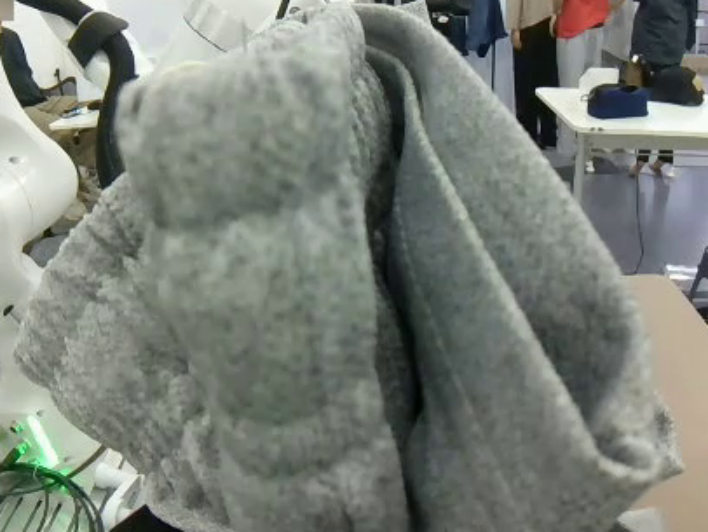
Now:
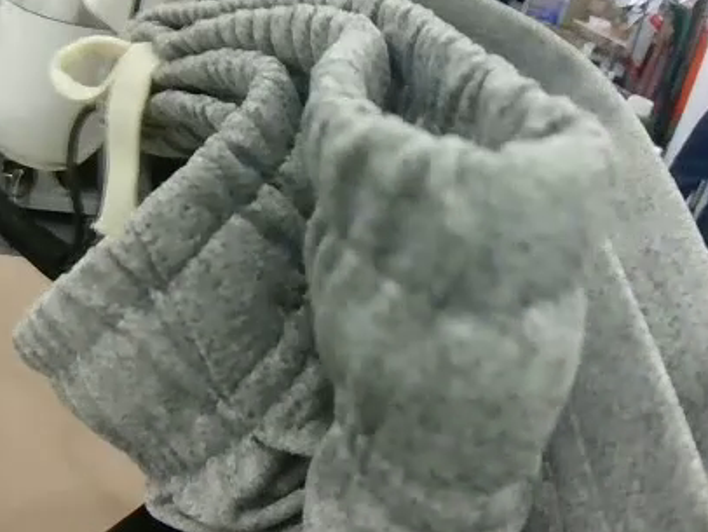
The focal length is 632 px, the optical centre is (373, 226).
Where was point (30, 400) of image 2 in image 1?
hidden
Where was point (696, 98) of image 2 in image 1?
out of view
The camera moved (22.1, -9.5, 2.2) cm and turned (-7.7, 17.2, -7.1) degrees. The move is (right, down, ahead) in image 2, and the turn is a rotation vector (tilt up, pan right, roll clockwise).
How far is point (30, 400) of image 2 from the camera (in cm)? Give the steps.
In image 1: hidden, so can't triangulate
Depth by eye ≈ 59.6 cm
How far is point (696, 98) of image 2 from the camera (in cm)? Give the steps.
In image 1: out of view, so can't triangulate
Depth by eye ≈ 361.1 cm
